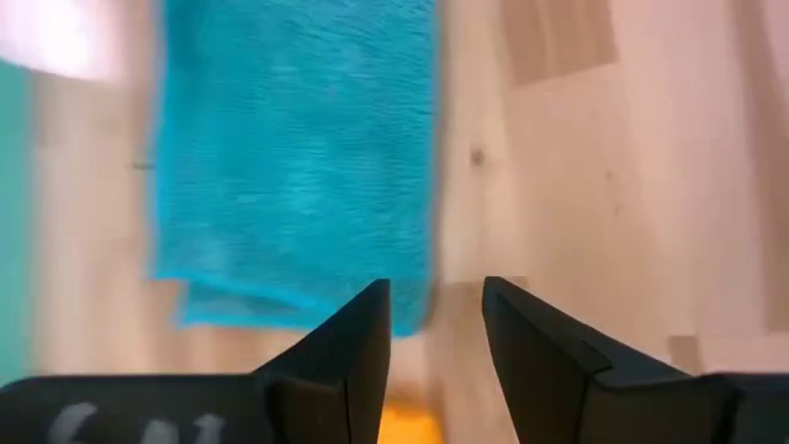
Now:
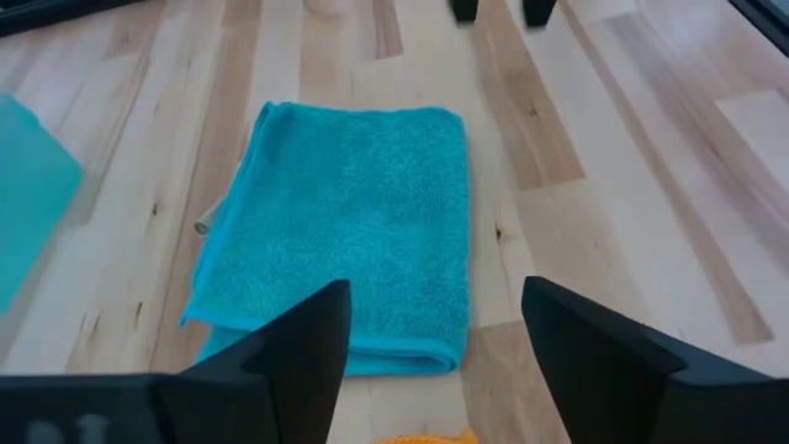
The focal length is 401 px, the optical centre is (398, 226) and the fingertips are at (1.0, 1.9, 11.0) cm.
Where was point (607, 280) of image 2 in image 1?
[611, 229]
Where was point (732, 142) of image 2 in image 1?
out of view
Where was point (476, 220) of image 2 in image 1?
[448, 134]
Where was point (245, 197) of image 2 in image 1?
[175, 122]
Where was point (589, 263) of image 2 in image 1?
[593, 203]
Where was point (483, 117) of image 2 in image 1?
out of view
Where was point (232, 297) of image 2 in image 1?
[189, 252]
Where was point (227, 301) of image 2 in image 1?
[186, 256]
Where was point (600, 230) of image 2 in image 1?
[621, 149]
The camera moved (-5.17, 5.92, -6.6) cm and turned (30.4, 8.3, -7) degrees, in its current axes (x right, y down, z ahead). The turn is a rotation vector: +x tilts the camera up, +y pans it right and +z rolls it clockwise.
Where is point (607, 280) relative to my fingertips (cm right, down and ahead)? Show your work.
Same point in image 1: (611, 229)
Lens distortion: small
Corrected for the turn = (611, 229) rotated by (-30.4, -8.3, 7) degrees = (554, 484)
Disparity in y = 484 − 280 = 204 px
Pixels from centre = 484 − 226 = 258 px
Depth = (focal length × move down − pixels from centre × move ahead) ÷ disparity = (401 × 5.92 − 258 × (-6.6)) ÷ 204 = (2373.92 − (-1702.8)) ÷ 204 = 4076.72 ÷ 204 = 20.0 cm
Right of the camera = (x − centre x) × depth ÷ focal length = (607 − 398) × 20.0 ÷ 401 = 10.4 cm
Down from the camera = (y − centre y) × depth ÷ focal length = (280 − 226) × 20.0 ÷ 401 = 2.7 cm
From the fingertips = (right, down, depth) − fingertips = (10.4, 2.7, 20.0) − (1.0, 1.9, 11.0) = (9.4, 0.8, 9.0) cm
Between the fingers? no
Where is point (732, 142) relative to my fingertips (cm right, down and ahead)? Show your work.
Same point in image 1: out of view, so can't triangulate
Depth by eye ≈ 22.8 cm
Right of the camera ≈ 19.3 cm
Down from the camera ≈ -4.8 cm
From the fingertips = (right, down, depth) − fingertips = (19.3, -4.8, 22.8) − (1.0, 1.9, 11.0) = (18.3, -6.7, 11.8) cm
Between the fingers? no
